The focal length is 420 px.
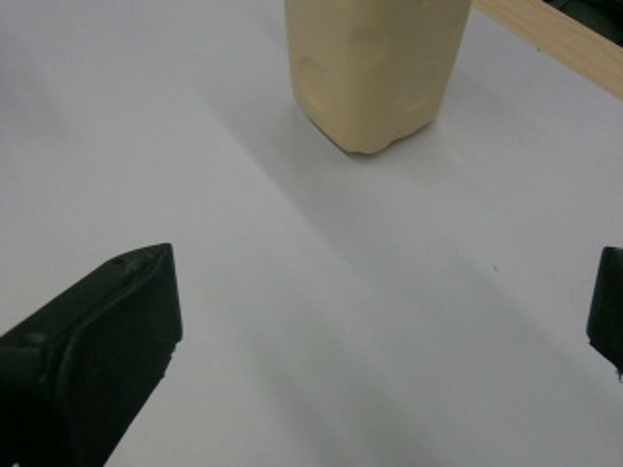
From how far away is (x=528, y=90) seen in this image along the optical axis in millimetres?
300

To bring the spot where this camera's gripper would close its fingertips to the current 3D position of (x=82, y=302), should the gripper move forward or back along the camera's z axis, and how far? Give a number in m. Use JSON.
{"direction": "back", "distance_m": 0.044}

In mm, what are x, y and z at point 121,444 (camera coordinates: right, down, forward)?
(-82, 92, 190)

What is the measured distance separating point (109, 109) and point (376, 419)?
26.3cm

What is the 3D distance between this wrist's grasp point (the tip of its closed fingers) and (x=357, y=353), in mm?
108

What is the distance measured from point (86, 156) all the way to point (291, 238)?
0.145 m

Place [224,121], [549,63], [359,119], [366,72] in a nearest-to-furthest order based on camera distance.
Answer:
[366,72]
[359,119]
[224,121]
[549,63]

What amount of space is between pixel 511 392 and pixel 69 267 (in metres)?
0.236

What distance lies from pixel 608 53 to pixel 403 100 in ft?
0.850

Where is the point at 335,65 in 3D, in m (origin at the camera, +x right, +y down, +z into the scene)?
(0.013, -0.087, 0.218)

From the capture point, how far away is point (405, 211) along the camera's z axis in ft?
0.815

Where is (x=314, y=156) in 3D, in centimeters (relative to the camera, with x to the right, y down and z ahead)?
(0.3, -5.0, 27.4)

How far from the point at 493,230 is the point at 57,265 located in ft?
0.798

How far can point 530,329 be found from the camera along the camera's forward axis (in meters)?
0.208

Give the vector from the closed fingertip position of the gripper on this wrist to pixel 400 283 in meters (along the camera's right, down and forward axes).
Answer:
(0.029, 0.020, 0.114)

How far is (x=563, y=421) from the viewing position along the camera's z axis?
0.185 m

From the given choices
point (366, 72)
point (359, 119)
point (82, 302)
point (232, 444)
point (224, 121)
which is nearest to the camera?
point (82, 302)

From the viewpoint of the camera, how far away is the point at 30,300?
0.229m

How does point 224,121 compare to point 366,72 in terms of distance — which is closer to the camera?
point 366,72

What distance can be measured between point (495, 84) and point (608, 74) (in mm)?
125

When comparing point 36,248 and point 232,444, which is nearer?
point 232,444

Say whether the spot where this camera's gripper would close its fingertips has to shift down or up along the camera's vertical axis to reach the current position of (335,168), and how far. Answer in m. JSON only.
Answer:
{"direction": "up", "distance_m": 0.048}

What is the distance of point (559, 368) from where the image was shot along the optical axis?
0.197 meters

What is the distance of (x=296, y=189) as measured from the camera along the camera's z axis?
26.0cm

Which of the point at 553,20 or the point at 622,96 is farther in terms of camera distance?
the point at 553,20

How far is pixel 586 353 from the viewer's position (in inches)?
7.87

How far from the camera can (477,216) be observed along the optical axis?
0.802 feet
